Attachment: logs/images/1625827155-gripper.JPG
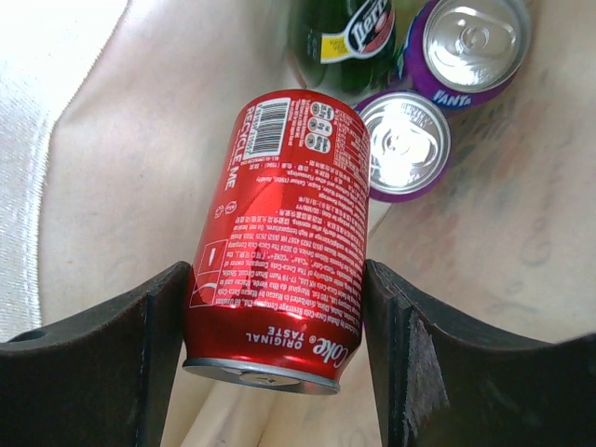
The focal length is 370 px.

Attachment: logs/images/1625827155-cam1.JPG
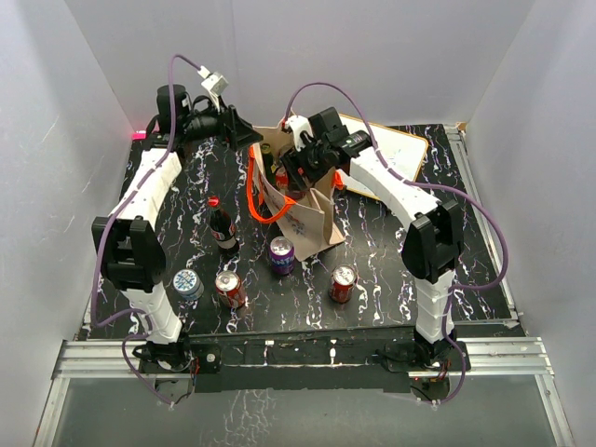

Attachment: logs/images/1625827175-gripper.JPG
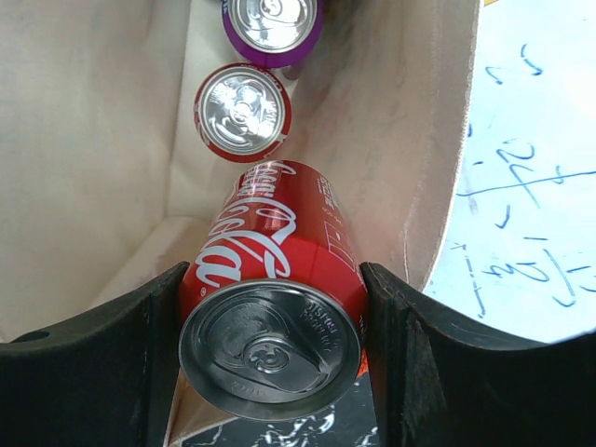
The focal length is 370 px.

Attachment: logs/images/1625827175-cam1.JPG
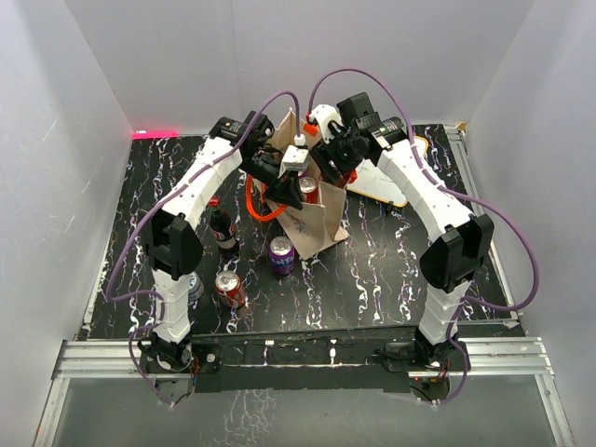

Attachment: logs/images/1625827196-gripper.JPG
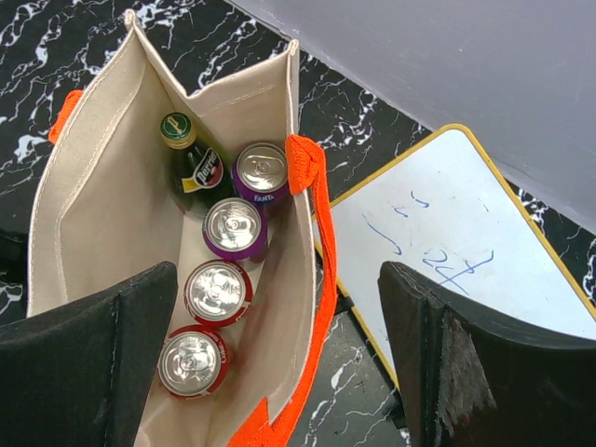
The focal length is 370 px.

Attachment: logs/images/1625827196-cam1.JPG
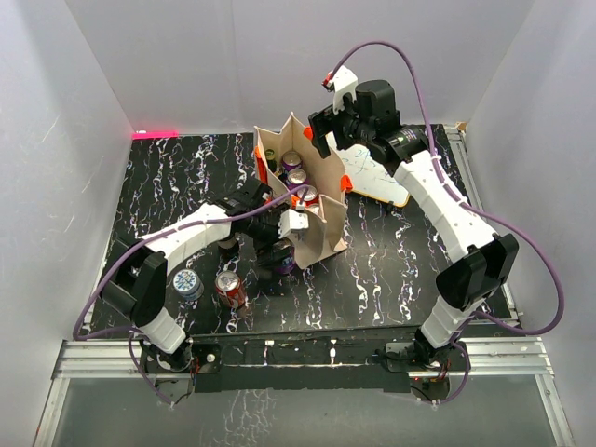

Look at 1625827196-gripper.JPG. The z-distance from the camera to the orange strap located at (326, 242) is 258mm.
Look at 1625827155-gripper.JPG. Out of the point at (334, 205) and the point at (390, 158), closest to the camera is the point at (334, 205).
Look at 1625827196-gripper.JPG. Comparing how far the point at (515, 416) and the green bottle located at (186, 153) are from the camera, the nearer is the point at (515, 416).
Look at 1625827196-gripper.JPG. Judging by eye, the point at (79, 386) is 78mm from the camera.
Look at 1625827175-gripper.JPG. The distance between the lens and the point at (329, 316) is 104mm.
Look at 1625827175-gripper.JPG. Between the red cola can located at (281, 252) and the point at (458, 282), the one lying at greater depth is the point at (458, 282).
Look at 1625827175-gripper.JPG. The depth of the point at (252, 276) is 102mm.
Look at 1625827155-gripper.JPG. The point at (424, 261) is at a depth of 233mm.
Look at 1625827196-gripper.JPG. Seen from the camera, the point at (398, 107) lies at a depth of 538mm.
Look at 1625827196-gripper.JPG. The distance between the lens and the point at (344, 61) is 533mm.
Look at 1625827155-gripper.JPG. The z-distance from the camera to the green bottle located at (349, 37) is 188mm.
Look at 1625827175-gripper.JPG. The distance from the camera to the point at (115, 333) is 77mm.
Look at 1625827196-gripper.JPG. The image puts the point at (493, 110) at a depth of 459mm.
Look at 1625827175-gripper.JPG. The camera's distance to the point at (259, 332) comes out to 105mm.
